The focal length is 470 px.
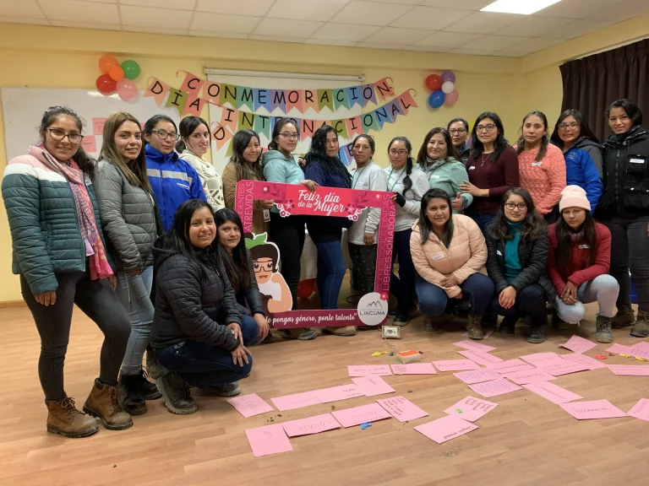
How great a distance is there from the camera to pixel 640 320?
125 inches

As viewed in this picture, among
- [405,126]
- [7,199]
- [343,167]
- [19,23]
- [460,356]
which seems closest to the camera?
[7,199]

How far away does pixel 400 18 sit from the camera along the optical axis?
4426mm

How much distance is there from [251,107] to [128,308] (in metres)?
3.33

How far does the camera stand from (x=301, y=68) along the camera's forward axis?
5219 mm

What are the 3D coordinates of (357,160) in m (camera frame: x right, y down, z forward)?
(0.24, -0.62, 3.51)

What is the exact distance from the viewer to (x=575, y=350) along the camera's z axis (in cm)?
289

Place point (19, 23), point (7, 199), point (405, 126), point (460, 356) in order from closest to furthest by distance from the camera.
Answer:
point (7, 199) < point (460, 356) < point (19, 23) < point (405, 126)

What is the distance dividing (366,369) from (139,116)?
3553 mm

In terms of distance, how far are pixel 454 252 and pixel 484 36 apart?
3073mm

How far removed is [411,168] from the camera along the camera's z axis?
3523mm

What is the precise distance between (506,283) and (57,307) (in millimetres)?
2618

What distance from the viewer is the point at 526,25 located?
475 cm

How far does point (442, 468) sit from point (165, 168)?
191 centimetres

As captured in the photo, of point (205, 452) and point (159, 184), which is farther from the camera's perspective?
point (159, 184)

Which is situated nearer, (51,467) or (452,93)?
(51,467)

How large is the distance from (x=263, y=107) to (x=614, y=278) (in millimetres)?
3689

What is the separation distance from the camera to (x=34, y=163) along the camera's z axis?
1.78 meters

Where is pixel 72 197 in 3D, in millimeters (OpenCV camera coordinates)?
(-991, -178, 1837)

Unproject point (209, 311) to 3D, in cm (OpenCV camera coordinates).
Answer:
(-56, 34, 229)

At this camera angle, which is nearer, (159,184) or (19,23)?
(159,184)

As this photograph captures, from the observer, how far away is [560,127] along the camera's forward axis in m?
3.43

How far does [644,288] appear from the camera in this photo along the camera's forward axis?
124 inches
